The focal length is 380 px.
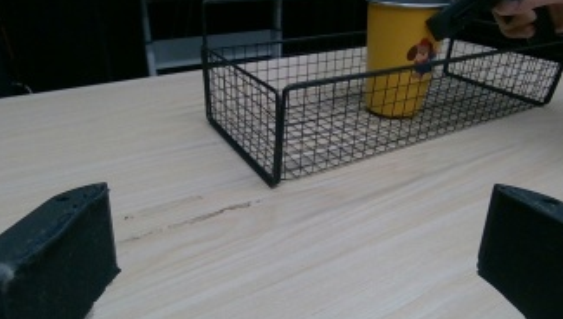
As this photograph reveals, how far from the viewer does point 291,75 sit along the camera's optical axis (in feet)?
1.769

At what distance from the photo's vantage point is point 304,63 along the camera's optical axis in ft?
1.950

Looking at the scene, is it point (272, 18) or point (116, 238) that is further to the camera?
point (272, 18)

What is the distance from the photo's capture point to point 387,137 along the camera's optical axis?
0.373m

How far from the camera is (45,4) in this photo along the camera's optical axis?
5.393 ft

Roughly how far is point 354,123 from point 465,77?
240mm

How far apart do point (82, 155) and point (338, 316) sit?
0.876ft

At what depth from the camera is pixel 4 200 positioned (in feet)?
0.893

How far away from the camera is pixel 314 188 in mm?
295

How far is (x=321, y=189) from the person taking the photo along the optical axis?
29.3 cm

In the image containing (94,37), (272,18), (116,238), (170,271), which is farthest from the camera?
(272,18)

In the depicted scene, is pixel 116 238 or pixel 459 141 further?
pixel 459 141

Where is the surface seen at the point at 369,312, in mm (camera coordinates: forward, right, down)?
(195, 46, 80)

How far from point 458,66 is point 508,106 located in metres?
0.153

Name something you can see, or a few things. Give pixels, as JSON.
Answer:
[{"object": "basket", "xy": [243, 92]}, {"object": "cup", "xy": [399, 58]}]

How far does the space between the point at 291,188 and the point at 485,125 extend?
0.241 meters

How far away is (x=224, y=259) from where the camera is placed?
8.88 inches

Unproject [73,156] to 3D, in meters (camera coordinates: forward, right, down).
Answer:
(0.331, -0.188, -0.002)
